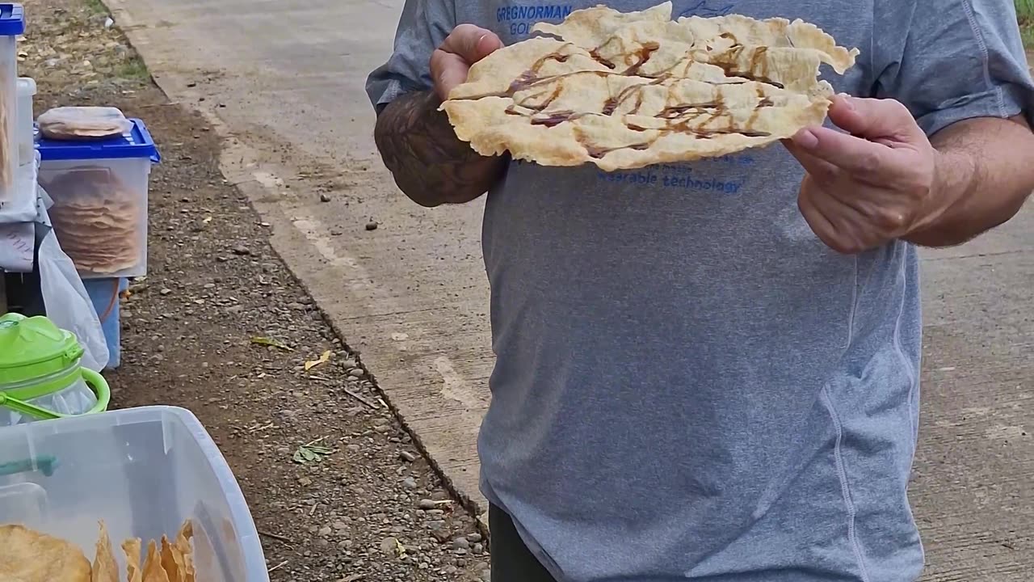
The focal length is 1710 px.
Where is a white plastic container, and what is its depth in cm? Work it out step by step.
Pixel: (102, 200)
Edge pixels: (95, 142), (107, 276)
Size in pixels = sqrt((107 - 95)^2 + (276 - 142)^2) = 135 px
True size ≈ 29.0 cm
Distance = focal length * true size / size in pixels = 1710 * 29.0 / 135 = 367.3 cm
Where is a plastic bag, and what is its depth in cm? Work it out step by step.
Pixel: (70, 301)
Edge pixels: (44, 227), (102, 369)
Size in pixels = sqrt((102 - 44)^2 + (369 - 227)^2) = 153 px
True size ≈ 30.1 cm
Distance = focal length * true size / size in pixels = 1710 * 30.1 / 153 = 336.4 cm
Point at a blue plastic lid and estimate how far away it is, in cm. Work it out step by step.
Pixel: (102, 147)
Edge pixels: (39, 151), (153, 143)
Size in pixels = sqrt((153 - 39)^2 + (151 - 143)^2) = 114 px
True size ≈ 24.2 cm
Distance = focal length * true size / size in pixels = 1710 * 24.2 / 114 = 363.0 cm
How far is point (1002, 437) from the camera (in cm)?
353.1
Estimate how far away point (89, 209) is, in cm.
366.8
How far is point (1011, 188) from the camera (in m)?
1.914
